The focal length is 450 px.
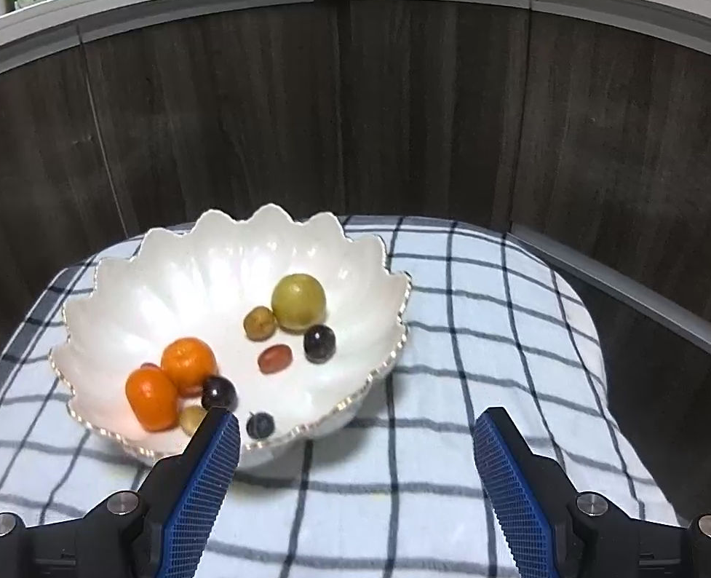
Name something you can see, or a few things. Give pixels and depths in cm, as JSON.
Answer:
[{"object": "yellow-green round fruit", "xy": [300, 301], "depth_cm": 36.3}, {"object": "reddish date", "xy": [274, 359], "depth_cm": 34.2}, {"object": "checked cloth", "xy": [386, 555], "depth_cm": 23.1}, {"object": "white scalloped bowl", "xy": [175, 286], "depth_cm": 40.9}]

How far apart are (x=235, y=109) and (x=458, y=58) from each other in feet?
1.17

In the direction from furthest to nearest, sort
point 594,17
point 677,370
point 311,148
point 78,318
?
1. point 311,148
2. point 677,370
3. point 594,17
4. point 78,318

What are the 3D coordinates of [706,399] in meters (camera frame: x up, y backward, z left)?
(-0.147, -0.454, -0.471)

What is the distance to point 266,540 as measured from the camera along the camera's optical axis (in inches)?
9.45

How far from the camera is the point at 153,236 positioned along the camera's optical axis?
0.41 meters

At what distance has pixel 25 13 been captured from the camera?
1.187 feet

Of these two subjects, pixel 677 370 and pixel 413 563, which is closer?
pixel 413 563

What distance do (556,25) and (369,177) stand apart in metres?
0.46

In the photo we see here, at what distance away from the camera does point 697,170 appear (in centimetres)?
37.7

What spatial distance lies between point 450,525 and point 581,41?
1.666ft

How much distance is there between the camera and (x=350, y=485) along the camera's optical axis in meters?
0.27

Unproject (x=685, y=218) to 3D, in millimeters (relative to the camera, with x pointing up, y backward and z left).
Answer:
(83, -410, -380)

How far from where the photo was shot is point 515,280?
1.400ft

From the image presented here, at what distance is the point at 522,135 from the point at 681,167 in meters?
0.22

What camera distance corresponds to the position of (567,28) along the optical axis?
0.42m

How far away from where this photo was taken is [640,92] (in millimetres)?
392

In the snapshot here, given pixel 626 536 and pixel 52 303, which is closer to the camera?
pixel 626 536
